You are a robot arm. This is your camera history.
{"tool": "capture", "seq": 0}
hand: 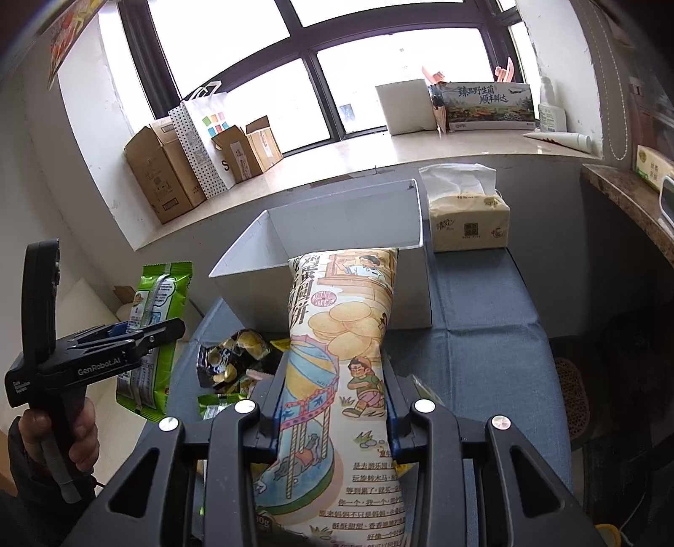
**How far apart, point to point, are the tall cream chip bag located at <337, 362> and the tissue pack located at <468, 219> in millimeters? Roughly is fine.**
356

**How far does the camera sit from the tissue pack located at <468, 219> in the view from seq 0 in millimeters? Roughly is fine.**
351

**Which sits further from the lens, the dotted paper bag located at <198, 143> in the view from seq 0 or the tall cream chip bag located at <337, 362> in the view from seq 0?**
dotted paper bag

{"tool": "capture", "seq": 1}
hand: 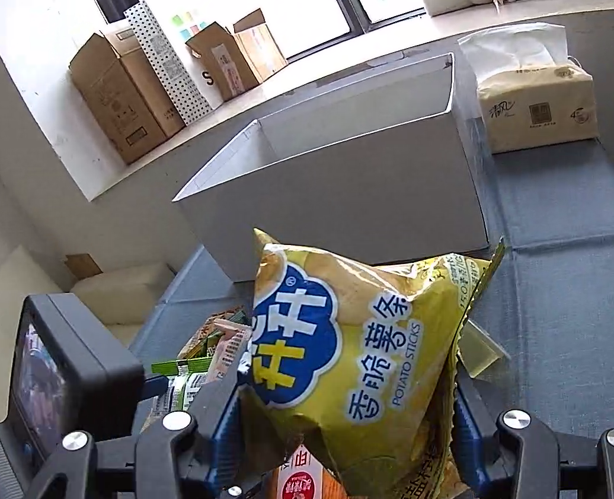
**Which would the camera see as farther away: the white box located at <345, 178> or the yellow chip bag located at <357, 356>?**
white box

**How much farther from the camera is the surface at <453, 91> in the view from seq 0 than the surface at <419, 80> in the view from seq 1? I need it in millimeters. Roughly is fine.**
122

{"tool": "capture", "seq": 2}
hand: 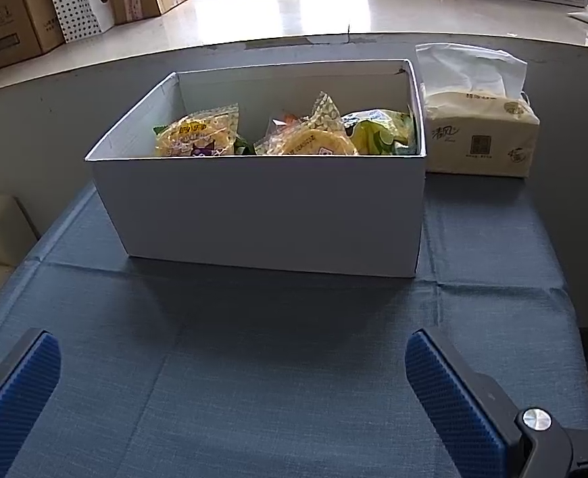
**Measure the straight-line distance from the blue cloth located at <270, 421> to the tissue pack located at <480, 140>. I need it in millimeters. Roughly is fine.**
348

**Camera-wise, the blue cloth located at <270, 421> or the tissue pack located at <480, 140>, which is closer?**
blue cloth

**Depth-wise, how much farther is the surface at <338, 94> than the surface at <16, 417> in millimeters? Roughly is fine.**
382

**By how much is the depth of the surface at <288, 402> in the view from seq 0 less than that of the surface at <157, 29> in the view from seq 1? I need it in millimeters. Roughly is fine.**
691

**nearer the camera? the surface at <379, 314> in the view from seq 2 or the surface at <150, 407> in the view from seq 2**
surface at <150, 407> in the view from seq 2

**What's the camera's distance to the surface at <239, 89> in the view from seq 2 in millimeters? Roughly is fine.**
476

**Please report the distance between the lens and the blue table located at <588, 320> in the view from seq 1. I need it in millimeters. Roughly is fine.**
177

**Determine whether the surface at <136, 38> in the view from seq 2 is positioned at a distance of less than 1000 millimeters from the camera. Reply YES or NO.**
YES

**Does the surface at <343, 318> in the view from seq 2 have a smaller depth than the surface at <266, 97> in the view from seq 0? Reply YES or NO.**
YES

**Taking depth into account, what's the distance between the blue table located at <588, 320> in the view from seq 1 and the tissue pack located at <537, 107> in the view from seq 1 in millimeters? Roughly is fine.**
245

